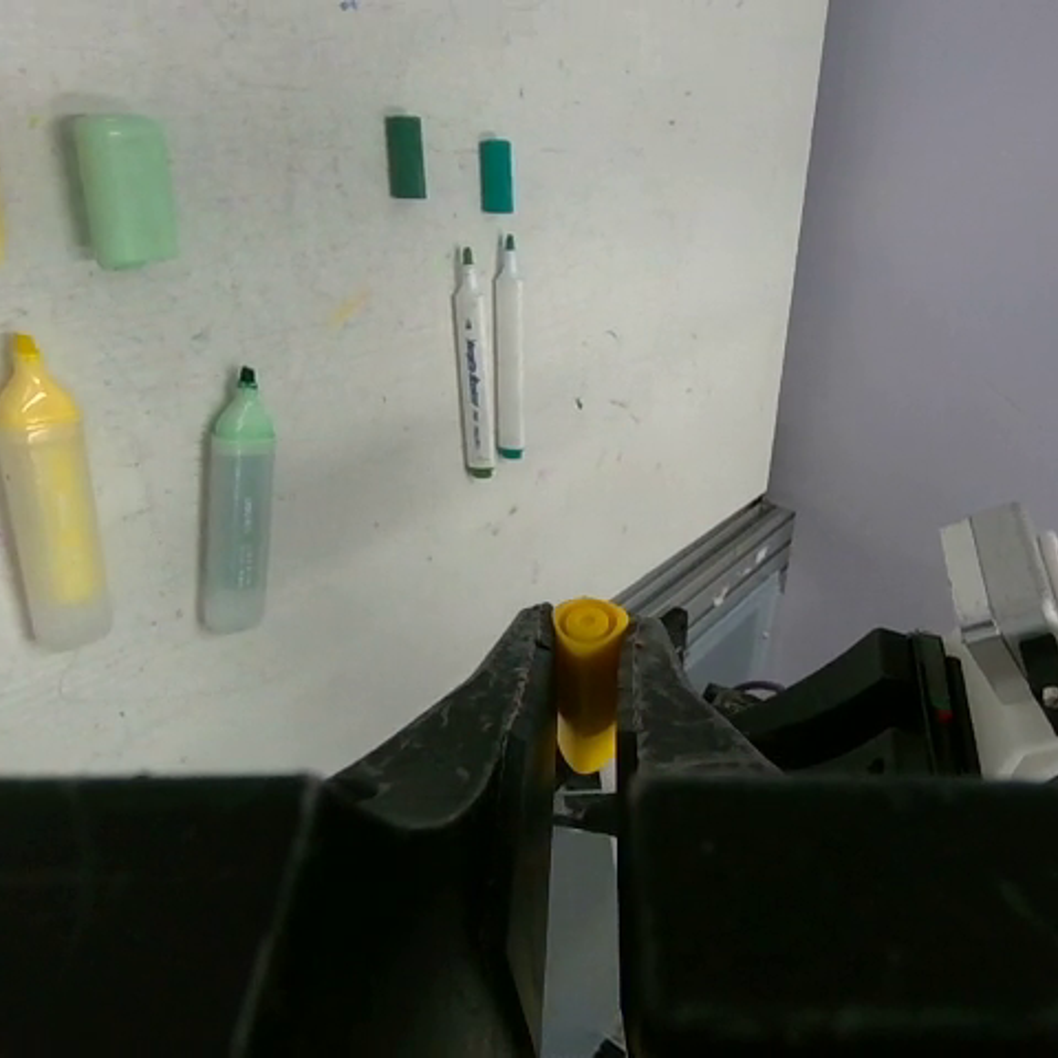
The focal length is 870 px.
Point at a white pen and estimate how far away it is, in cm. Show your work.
Position in the image: (470, 307)
Edge pixels: (466, 247), (482, 476)
Span in pixels = √((482 − 466)² + (476 − 247)²) = 230 px
Real span ≈ 11.0 cm
Depth = focal length × real span ÷ span in pixels = 870 × 11.0 ÷ 230 = 41.6 cm
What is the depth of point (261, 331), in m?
0.319
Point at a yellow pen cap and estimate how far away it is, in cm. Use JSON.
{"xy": [591, 627], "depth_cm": 13.3}
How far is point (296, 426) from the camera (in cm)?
34.5
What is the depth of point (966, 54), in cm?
59.1
